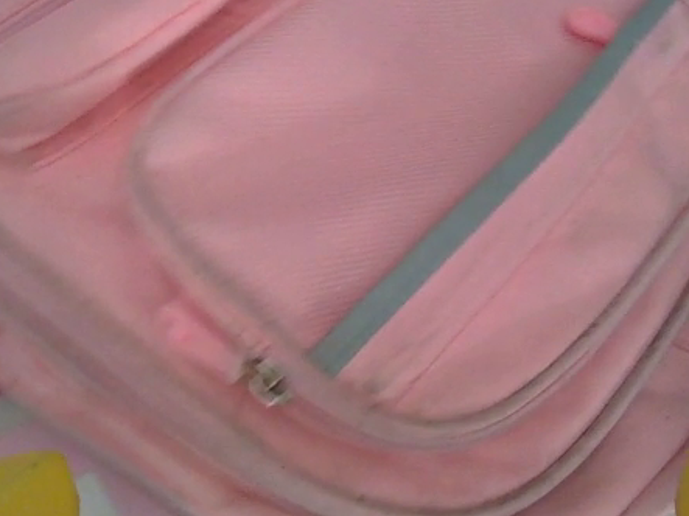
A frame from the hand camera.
Answer this for the image: pixel (678, 358) closer to the camera than pixel (27, 112)? no
How far is pixel (27, 112) to pixel (582, 299)? No need to be exact. Between pixel (27, 112) and pixel (582, 299), the distance is 17 cm.
need distance pixel (179, 143) to pixel (406, 336)
No need to be exact. Taking depth into account, pixel (179, 143) and pixel (406, 336) are 9 cm apart.
